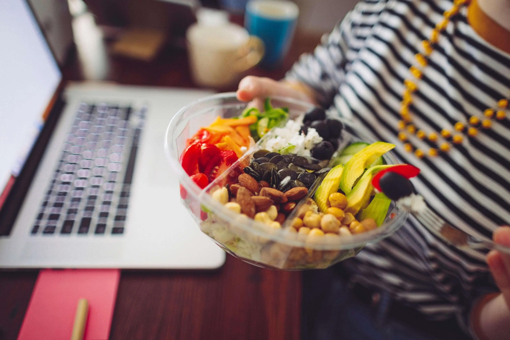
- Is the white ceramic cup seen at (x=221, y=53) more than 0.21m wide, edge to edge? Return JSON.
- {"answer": false}
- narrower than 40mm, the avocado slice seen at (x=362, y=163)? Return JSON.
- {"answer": true}
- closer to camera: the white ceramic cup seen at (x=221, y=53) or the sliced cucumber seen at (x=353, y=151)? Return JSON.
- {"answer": "sliced cucumber"}
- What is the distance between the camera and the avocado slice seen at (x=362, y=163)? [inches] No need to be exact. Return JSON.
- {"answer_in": 12}
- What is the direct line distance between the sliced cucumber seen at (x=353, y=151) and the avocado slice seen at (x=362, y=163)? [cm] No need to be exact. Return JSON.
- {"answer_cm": 4}
